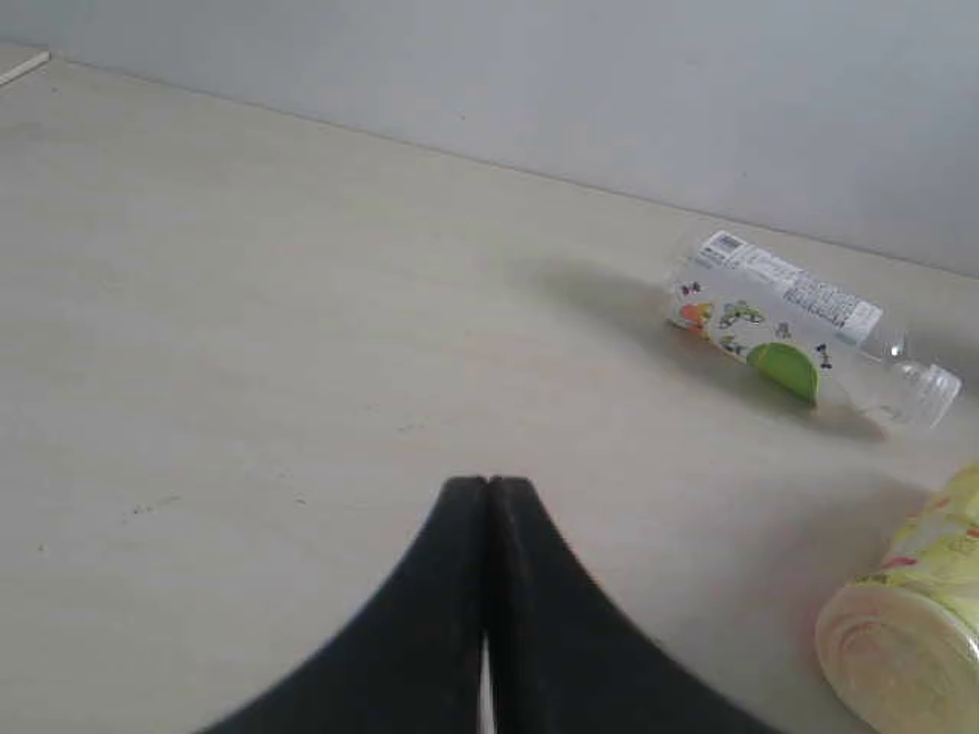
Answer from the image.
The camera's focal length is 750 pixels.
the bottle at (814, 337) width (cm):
7
